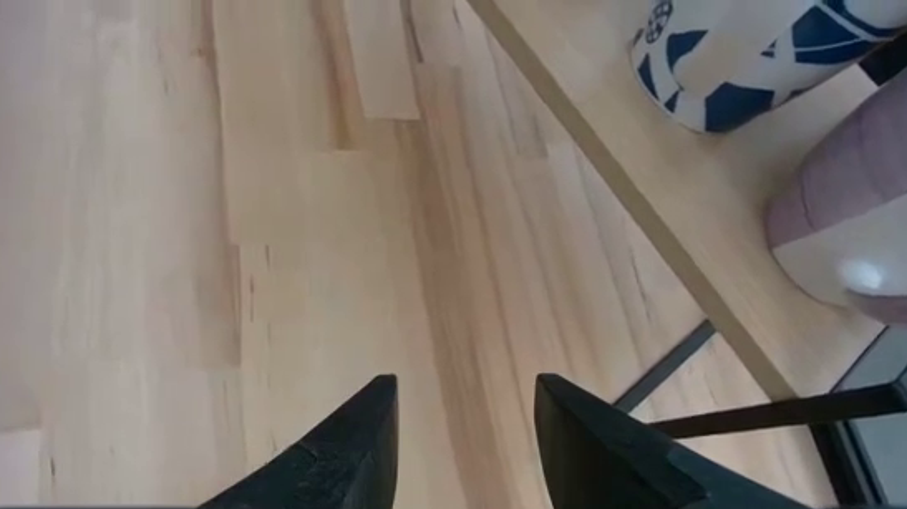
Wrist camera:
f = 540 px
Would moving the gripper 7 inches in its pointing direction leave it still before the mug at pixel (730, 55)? no
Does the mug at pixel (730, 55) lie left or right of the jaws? right
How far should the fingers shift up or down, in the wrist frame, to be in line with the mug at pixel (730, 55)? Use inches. up: 2.8 inches
